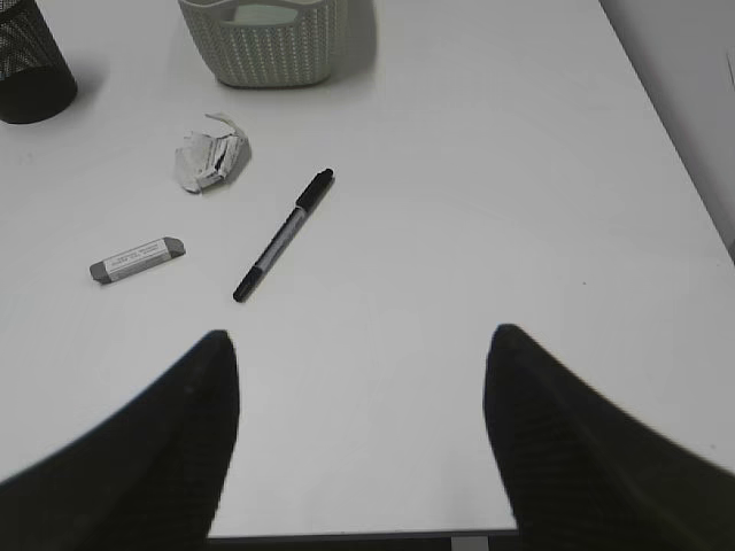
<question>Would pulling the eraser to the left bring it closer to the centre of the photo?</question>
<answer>no</answer>
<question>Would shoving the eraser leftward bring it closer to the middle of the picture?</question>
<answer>no</answer>
